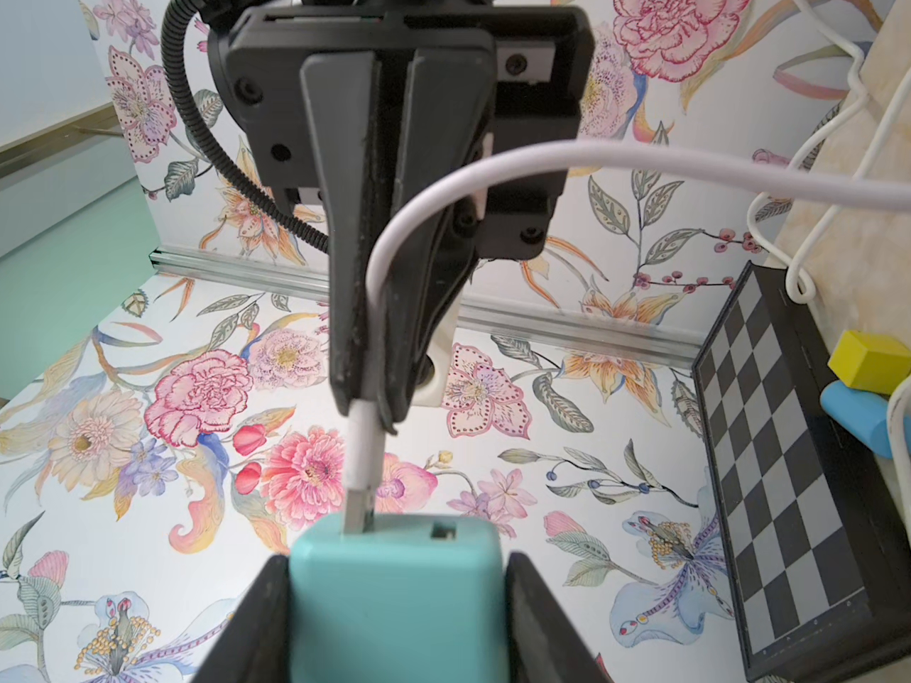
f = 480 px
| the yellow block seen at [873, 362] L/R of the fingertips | Right. |
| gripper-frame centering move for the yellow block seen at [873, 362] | 31.9 cm right and 8.6 cm down. |
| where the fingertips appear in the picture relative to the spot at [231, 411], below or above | Below. |
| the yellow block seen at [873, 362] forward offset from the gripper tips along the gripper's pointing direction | 21.1 cm. |
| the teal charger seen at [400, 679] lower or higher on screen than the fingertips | Lower. |
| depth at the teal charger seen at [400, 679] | 8.0 cm. |
